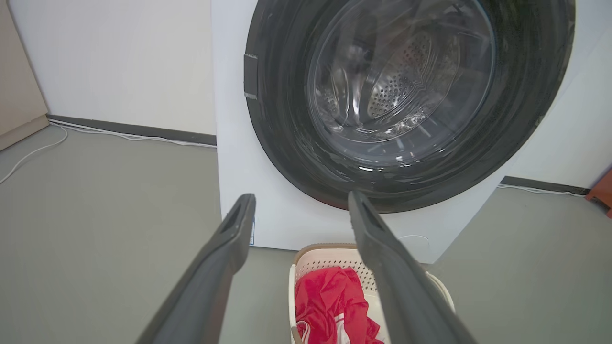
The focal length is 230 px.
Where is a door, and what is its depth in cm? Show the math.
Position in the image: (273, 124)
Endpoints: (248, 106), (549, 106)
Span in the image = 549 - 248 = 301 px
Real span ≈ 50.4 cm
Distance from the camera = focal length × real span / span in the image = 230 × 50.4 / 301 = 38.5 cm
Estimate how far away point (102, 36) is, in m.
0.781
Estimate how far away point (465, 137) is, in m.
0.424
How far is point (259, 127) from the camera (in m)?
0.412
